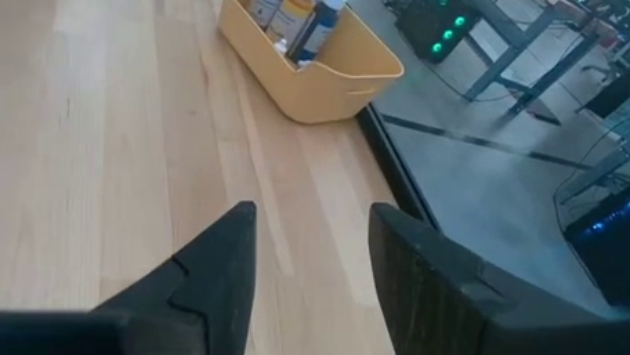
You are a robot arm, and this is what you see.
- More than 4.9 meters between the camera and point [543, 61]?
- No
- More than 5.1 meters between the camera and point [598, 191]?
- No
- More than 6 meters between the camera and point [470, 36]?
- No
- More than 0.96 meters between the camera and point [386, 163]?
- No
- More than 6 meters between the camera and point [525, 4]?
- No
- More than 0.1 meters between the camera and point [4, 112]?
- Yes
